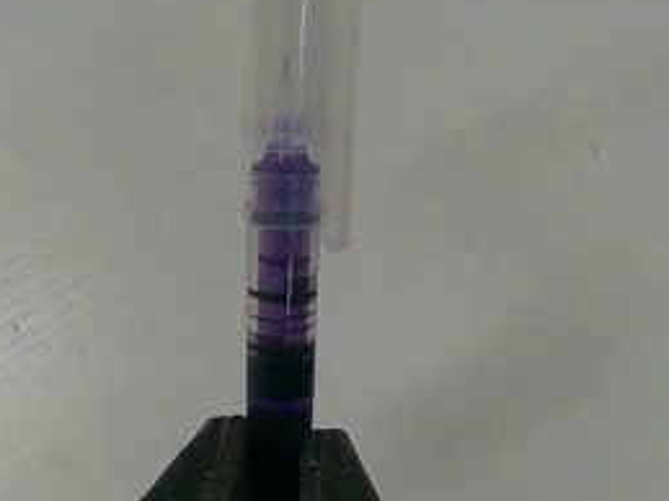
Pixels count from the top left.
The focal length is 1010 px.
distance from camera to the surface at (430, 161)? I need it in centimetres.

Its depth is about 32.9cm.

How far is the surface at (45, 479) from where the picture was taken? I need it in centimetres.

Looks like 28.9cm.

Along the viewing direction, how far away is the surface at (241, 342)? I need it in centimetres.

30.6cm or so.

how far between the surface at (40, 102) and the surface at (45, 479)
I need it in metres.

Just about 0.118m.

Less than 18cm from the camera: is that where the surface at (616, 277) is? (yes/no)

No.

